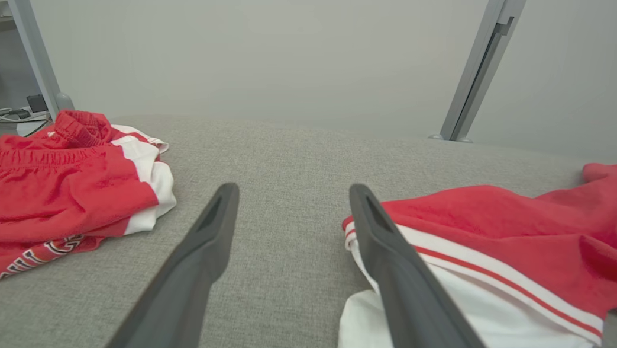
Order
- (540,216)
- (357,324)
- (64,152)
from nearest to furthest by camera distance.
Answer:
1. (357,324)
2. (540,216)
3. (64,152)

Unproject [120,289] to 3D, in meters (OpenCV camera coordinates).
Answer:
(-0.121, 0.074, 0.181)

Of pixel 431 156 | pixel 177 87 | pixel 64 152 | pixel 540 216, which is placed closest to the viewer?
pixel 540 216

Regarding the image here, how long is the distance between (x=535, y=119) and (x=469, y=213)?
617 millimetres

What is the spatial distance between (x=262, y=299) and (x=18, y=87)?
1.895 metres

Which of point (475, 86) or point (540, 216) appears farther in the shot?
point (475, 86)

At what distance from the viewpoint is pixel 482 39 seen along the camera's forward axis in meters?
0.579

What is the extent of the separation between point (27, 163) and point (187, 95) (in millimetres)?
533

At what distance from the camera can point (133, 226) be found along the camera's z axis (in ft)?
0.685

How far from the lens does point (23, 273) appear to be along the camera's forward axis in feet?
0.602

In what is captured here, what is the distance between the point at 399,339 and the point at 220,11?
682mm

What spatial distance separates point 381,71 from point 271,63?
24.4 cm

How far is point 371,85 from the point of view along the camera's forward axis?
65.1cm

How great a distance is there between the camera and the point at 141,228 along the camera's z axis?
211 mm

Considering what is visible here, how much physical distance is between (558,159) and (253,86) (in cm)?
58.2

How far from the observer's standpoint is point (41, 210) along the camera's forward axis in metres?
0.195

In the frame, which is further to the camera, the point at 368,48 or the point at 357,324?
the point at 368,48

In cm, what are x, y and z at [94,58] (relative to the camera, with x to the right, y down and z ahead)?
(-52.4, -28.2, 68.3)

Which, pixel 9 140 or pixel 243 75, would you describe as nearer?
pixel 9 140

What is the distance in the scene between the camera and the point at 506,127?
0.676 meters

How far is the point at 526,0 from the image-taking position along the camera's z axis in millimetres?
533

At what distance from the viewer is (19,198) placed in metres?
0.201

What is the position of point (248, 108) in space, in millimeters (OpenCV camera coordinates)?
(-151, -160, 715)
